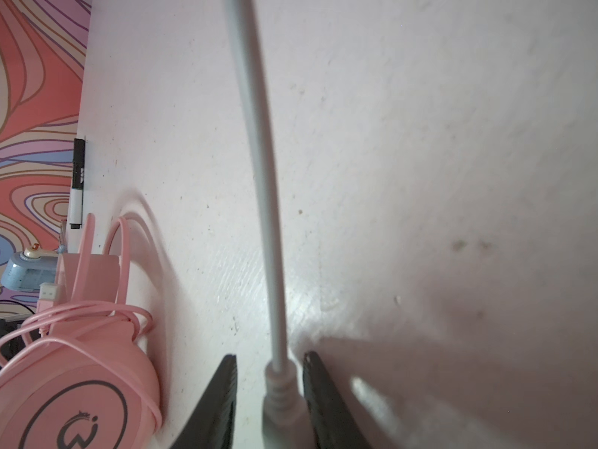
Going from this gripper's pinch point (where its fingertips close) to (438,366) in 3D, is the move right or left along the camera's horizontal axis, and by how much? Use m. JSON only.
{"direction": "right", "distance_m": 0.050}

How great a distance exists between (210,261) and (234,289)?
2.6 centimetres

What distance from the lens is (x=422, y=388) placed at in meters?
0.077

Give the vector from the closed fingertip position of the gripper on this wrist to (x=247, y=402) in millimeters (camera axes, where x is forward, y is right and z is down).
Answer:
(28, -14, 32)

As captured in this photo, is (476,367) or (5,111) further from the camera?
(5,111)

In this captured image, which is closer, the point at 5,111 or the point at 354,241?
the point at 354,241

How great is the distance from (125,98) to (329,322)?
0.306 m

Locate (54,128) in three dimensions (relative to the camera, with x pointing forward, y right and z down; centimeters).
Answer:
(47.9, -52.2, -19.3)

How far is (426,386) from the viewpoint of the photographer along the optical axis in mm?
76

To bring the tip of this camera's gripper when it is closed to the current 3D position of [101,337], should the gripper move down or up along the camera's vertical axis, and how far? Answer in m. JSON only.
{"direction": "down", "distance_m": 0.019}

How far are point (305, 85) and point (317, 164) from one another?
0.032m

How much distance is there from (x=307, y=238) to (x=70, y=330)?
0.530 feet

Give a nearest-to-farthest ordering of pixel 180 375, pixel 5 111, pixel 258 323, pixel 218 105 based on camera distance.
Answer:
pixel 258 323, pixel 218 105, pixel 180 375, pixel 5 111

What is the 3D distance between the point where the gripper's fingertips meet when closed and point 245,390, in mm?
43

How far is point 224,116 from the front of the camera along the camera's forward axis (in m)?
0.139

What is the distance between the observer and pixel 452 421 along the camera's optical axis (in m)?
0.072

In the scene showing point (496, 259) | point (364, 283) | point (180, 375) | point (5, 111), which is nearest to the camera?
point (496, 259)

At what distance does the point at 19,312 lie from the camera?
1.941 feet

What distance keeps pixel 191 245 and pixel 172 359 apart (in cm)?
8.2

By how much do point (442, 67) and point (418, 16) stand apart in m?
0.018

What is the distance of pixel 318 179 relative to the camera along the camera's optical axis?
9.9 cm

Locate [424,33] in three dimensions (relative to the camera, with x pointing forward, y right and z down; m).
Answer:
(0.078, 0.036, -0.052)

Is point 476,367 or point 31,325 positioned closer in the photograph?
point 476,367

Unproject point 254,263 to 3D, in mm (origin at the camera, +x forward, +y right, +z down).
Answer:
(122, -23, 18)

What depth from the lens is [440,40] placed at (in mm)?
75

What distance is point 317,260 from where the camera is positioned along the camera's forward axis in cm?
9.9

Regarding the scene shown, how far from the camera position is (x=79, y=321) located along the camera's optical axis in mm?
149
